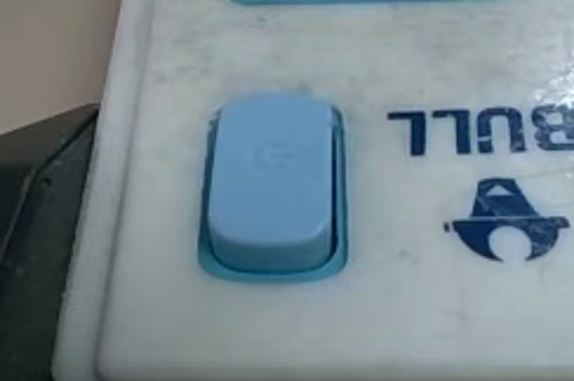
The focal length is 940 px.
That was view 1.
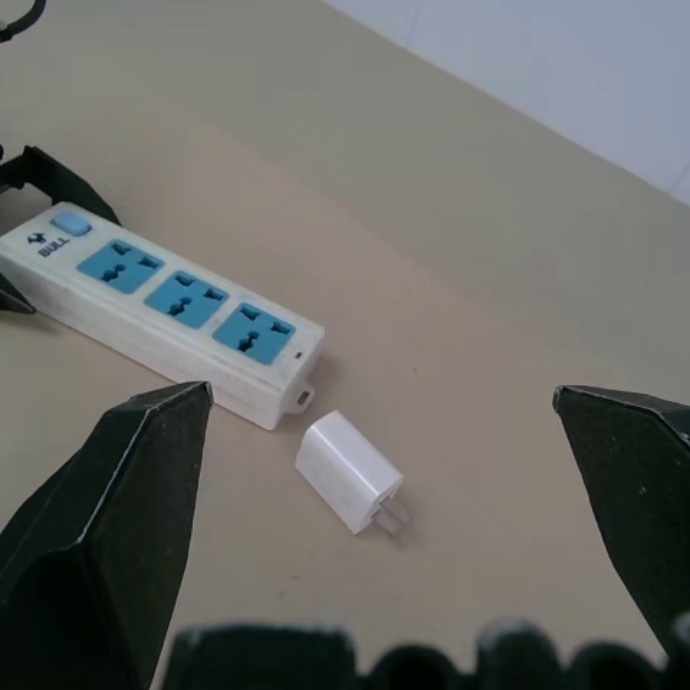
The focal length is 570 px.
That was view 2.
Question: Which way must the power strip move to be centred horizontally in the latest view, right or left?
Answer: Right

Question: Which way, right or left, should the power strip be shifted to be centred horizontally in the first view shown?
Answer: Left

